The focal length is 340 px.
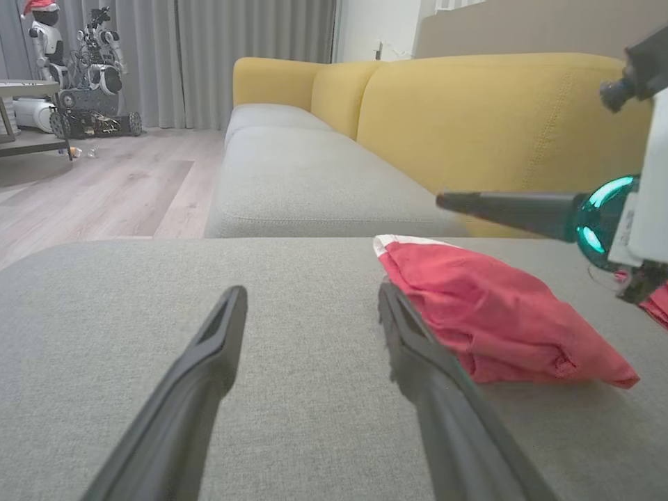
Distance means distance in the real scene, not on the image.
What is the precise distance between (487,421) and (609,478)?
9.97 inches

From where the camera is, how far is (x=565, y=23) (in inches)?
37.94

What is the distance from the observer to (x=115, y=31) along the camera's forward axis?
2711mm

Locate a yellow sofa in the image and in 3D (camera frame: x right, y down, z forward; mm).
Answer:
[490,119], at (342, -287, 776)

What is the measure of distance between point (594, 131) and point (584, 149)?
0.034 m

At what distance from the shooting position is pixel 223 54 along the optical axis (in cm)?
322.5

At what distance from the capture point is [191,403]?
64 millimetres

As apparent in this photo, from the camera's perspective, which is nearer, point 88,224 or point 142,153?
point 88,224

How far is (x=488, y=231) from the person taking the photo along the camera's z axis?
2.536 ft

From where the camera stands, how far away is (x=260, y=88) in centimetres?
267.2

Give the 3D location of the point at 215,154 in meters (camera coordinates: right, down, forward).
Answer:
(-0.906, -0.736, 2.568)

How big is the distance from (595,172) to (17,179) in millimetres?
2373

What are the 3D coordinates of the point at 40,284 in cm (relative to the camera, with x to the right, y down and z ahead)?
(-31.6, 3.6, 33.7)

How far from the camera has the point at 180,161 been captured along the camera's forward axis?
7.342 feet

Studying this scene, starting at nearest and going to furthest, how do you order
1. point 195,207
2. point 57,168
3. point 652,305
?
1. point 652,305
2. point 195,207
3. point 57,168

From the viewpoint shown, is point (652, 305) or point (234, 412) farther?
point (652, 305)

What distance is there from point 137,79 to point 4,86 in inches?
75.96

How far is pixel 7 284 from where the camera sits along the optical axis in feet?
1.105
